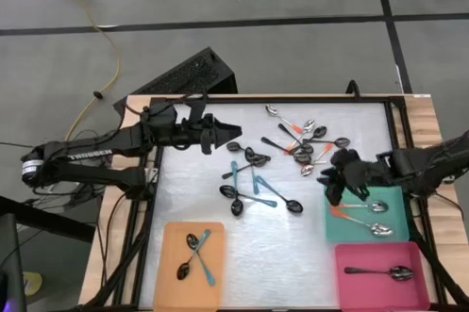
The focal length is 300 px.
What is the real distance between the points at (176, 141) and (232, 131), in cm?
13.8
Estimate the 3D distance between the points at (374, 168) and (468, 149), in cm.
21.5
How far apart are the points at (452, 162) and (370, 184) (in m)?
0.294
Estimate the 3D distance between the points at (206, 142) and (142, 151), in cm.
16.6
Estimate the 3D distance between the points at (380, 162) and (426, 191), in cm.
29.2
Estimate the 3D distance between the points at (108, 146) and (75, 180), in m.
0.183
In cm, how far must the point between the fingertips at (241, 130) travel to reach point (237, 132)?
2.6
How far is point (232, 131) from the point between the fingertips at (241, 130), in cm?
3.5
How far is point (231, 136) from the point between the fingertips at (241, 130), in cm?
3.8
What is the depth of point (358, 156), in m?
0.860
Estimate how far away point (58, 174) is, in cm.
73.6
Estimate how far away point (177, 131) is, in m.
0.733
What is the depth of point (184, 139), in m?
0.738
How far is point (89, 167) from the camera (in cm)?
81.5
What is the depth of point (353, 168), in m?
0.699
